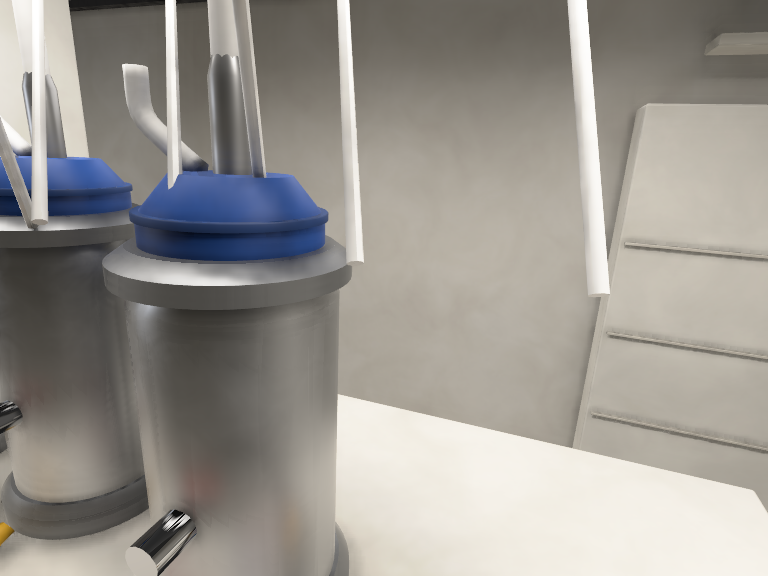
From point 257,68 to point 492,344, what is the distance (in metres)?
1.999

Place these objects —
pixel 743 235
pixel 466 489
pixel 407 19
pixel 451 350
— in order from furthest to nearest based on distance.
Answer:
pixel 451 350 → pixel 407 19 → pixel 743 235 → pixel 466 489

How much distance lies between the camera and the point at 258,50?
2490 mm

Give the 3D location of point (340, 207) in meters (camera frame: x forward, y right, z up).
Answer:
(2.562, -0.246, 0.455)

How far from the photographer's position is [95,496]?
99.3 cm

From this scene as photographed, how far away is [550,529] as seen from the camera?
1.054 meters

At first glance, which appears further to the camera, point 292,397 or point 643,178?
point 643,178

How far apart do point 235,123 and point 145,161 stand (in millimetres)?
2741

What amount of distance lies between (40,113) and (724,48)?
2142 mm

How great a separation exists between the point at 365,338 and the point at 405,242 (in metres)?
0.644

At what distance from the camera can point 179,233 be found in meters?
0.562

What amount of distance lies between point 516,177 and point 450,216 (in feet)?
1.231

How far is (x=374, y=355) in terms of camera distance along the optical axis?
273.3 cm

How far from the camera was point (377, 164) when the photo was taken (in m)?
2.426

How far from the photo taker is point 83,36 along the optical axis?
285.9 centimetres

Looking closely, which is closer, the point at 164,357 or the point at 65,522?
the point at 164,357

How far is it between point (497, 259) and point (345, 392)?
127.5 centimetres

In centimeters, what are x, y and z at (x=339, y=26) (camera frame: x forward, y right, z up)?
(57.3, -5.6, 33.0)

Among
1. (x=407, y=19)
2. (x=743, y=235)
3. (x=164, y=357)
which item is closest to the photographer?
(x=164, y=357)

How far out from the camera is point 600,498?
1.159 m

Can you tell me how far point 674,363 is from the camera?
1.949 metres

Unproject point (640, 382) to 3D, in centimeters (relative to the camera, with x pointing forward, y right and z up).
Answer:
(201.6, 114.0, -42.0)

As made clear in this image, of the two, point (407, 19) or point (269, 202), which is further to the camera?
point (407, 19)
